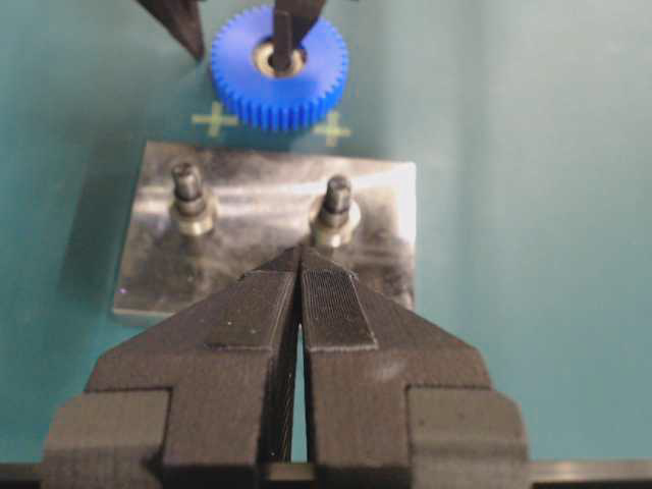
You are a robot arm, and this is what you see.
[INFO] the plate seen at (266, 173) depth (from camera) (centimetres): 34.6
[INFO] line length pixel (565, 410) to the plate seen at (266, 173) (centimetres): 19.5
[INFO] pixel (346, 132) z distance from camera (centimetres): 38.7
